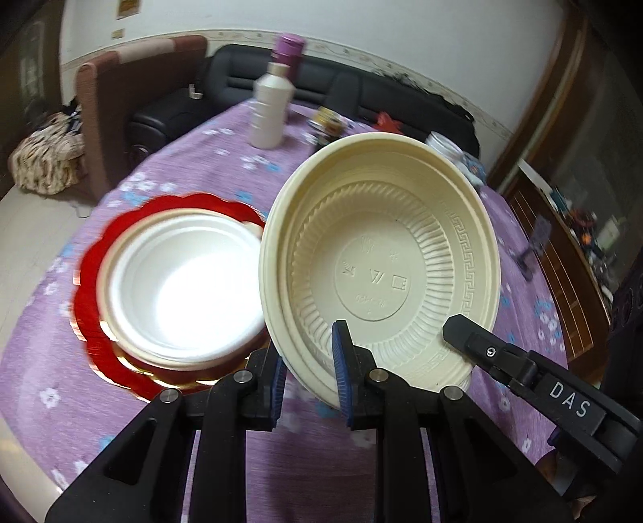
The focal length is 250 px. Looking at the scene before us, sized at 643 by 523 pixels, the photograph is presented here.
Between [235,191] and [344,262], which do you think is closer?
[344,262]

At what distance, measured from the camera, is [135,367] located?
5.34 inches

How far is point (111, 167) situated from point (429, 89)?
2.012 metres

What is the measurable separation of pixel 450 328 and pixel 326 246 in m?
0.091

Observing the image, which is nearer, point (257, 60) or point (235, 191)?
point (235, 191)

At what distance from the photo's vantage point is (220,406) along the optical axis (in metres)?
0.063

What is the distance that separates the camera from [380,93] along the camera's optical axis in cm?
117.1

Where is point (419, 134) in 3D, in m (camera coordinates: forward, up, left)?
(1.265, 0.792, -0.675)

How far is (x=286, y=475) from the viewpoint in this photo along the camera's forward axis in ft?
0.459

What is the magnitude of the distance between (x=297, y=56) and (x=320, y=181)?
18.60 inches

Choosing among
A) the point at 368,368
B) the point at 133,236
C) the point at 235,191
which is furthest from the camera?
the point at 235,191

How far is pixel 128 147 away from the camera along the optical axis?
99.2cm

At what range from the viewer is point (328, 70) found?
112.9 cm

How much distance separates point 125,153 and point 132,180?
1.159m

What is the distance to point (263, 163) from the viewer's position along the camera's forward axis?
38.2 centimetres

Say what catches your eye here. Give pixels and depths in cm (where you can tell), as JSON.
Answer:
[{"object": "white bowl", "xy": [181, 286], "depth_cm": 18.6}, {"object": "red scalloped plate", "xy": [91, 306]}, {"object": "purple tabletop", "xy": [32, 346]}, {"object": "cream plastic plate", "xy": [380, 274], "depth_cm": 15.2}]

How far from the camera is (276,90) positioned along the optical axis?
332 millimetres

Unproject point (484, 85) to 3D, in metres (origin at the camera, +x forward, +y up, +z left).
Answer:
(1.070, 1.259, -1.241)
